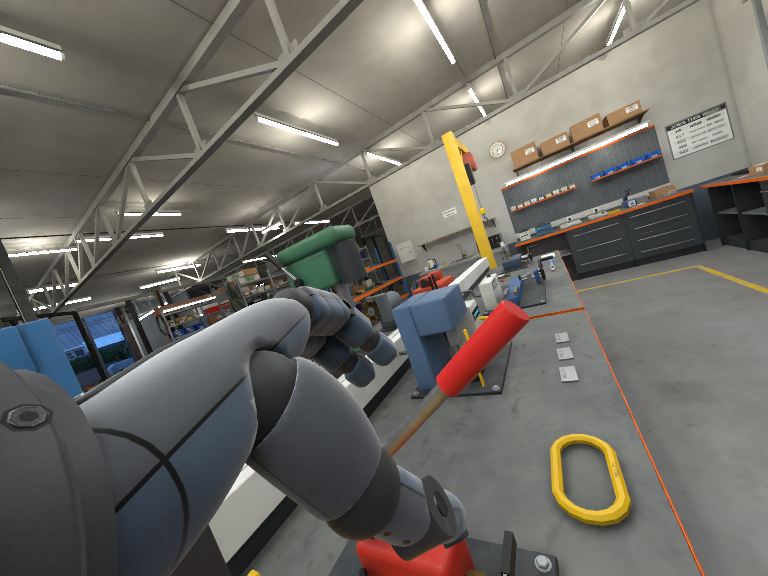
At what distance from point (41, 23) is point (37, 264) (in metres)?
5.179

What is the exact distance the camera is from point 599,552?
0.380m

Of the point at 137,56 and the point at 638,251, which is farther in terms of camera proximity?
the point at 638,251

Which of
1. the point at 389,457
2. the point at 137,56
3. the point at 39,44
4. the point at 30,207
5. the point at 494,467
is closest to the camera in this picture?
the point at 389,457

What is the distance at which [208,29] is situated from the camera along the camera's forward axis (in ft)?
6.719

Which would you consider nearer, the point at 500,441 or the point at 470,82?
the point at 500,441

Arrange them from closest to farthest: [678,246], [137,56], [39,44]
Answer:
[39,44] < [137,56] < [678,246]

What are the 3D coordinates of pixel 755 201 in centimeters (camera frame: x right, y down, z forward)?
(441.8, -102.9, 335.4)

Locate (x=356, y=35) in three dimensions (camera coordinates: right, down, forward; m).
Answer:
(-0.250, -2.291, 2.559)

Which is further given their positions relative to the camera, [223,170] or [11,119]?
[223,170]

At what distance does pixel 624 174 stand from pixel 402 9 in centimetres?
444.1

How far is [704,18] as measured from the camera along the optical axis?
390.9 cm

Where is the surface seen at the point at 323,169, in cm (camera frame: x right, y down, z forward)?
(-111.9, -219.1, 521.3)

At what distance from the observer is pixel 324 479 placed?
0.066m

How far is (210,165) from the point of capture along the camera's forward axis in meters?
3.770

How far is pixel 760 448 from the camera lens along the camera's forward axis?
128.0 cm

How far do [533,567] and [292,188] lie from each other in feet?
19.849

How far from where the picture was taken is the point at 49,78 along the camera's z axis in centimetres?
199.0

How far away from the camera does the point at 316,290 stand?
0.132m

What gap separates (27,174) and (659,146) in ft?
26.429

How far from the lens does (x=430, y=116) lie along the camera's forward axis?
4654 millimetres

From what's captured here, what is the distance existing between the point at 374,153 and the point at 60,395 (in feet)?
18.216

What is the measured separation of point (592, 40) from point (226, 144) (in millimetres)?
5348
